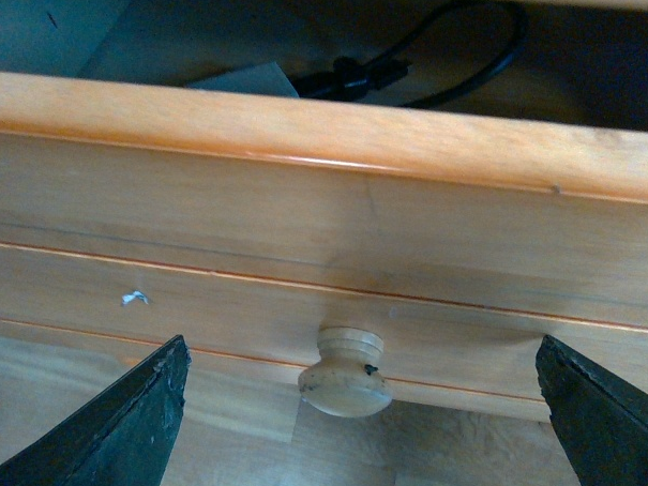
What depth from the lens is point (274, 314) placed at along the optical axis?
11.0 cm

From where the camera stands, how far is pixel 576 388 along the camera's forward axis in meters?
0.08

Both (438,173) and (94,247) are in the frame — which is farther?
(94,247)

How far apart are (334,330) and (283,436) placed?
339mm

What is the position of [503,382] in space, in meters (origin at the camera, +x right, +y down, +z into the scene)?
(0.052, 0.041, 0.123)

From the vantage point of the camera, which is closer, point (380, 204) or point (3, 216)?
point (380, 204)

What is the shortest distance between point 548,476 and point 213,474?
0.30 metres

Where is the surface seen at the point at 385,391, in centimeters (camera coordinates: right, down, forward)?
(1.5, 3.5, 10.1)

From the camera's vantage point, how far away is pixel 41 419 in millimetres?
420

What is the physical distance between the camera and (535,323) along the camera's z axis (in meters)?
0.09

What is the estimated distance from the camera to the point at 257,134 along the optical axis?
2.44 inches

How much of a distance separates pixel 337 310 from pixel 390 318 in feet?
0.04

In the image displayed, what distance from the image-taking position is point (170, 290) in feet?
0.34

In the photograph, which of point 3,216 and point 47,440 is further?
point 3,216

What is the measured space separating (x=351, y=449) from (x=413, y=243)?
369 millimetres

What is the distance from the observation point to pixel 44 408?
42.5cm

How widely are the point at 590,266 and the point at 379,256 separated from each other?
3.9 cm

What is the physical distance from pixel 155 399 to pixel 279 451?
355mm

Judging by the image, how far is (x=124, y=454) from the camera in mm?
73

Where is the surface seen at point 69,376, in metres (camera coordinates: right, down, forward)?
(-0.269, 0.141, 0.442)

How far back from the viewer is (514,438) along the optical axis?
0.39m
